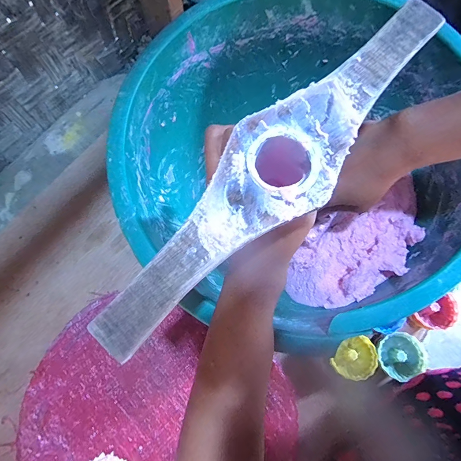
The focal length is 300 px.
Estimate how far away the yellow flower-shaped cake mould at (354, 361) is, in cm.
42.6
